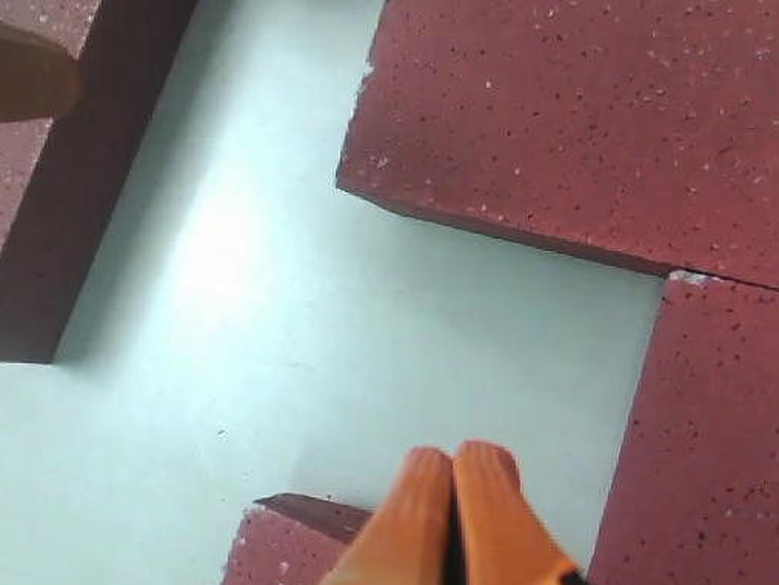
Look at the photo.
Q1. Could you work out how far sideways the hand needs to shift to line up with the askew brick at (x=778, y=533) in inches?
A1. right: 3.5 inches

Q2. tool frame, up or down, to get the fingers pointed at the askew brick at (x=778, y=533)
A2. down

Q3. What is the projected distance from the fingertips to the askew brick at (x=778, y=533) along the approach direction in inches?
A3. 2.9 inches

